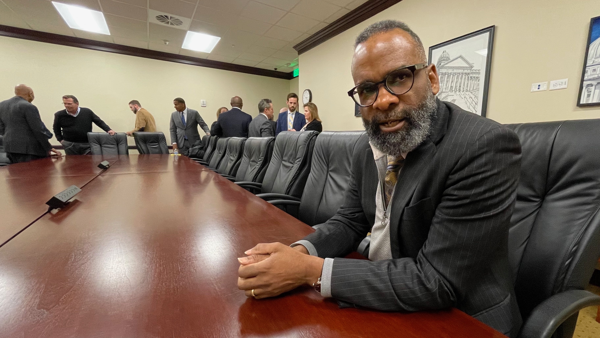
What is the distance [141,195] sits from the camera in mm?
1417

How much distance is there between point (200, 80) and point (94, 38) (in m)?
2.12

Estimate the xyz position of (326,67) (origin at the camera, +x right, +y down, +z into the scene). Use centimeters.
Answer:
(50, -189, 460)

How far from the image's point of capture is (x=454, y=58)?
270 cm

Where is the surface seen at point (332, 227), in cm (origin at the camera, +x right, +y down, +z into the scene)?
(11, 20, 85)

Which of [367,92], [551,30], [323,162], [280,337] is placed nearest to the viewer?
[280,337]

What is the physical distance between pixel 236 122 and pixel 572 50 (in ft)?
13.7

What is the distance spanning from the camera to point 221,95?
21.7ft

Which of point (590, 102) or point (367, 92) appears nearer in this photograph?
point (367, 92)

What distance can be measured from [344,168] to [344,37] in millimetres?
3429

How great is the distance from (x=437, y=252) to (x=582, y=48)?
248cm

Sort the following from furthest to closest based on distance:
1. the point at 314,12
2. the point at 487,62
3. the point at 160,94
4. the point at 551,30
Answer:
the point at 160,94
the point at 314,12
the point at 487,62
the point at 551,30

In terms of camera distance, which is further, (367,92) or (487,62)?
(487,62)

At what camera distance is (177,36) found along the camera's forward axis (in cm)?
482

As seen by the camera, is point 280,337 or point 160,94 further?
point 160,94

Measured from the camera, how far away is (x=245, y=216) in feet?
3.46

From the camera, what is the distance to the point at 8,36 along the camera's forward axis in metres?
4.53

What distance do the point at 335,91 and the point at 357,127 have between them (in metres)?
0.89

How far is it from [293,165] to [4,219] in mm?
1544

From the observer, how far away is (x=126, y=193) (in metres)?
1.45

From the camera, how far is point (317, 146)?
70.0 inches

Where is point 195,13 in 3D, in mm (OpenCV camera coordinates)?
(-1652, -2455, 3887)

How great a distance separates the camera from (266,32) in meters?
4.55
